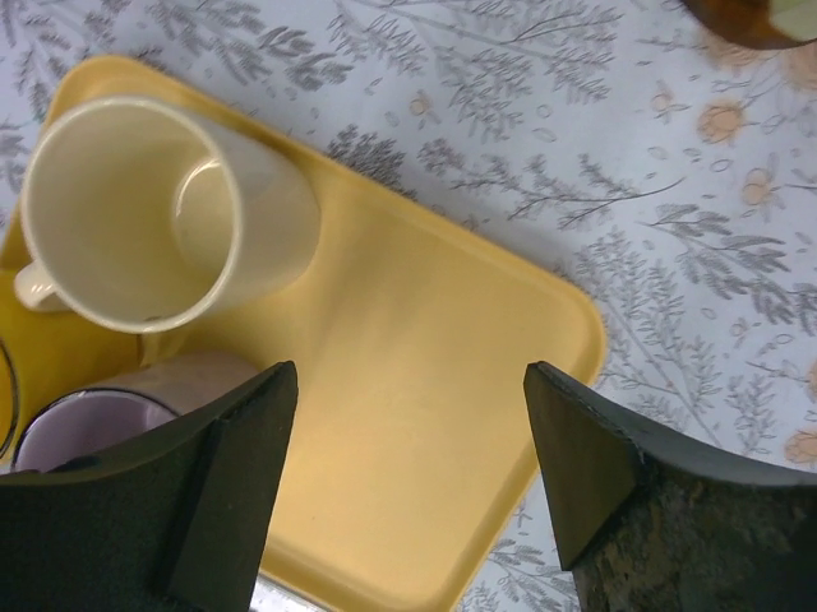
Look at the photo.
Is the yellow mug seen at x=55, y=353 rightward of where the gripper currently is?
Nope

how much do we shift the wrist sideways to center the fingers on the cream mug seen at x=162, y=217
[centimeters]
Left: 12.4 cm

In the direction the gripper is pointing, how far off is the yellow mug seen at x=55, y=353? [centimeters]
About 4.1 cm

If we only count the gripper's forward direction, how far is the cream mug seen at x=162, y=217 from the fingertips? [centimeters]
About 11.3 cm

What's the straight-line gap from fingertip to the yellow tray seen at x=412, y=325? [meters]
About 0.114 m

